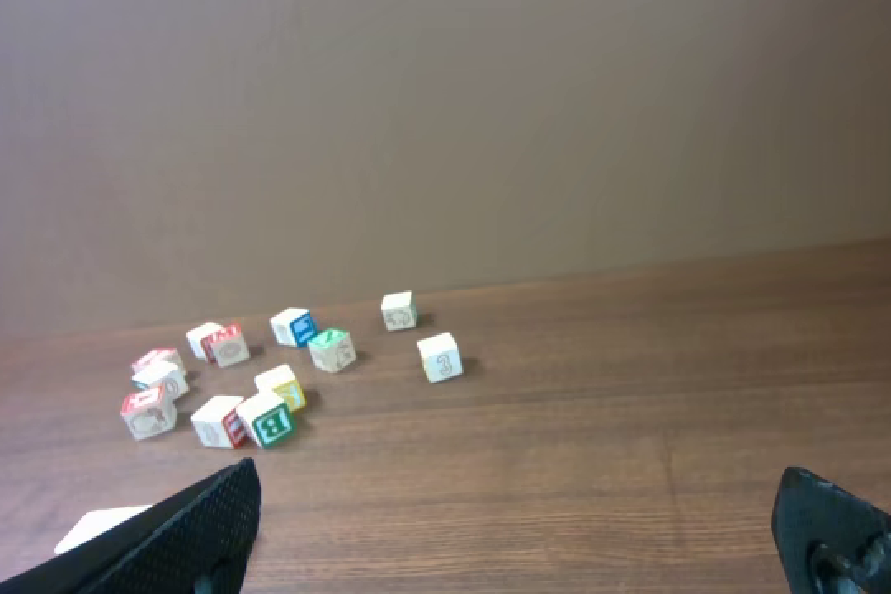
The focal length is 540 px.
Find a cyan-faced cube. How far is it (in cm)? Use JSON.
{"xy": [332, 352], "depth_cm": 50.9}
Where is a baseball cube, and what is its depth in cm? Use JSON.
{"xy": [215, 419], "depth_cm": 41.3}
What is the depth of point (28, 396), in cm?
56.0
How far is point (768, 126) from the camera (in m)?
0.566
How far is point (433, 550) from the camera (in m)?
0.314
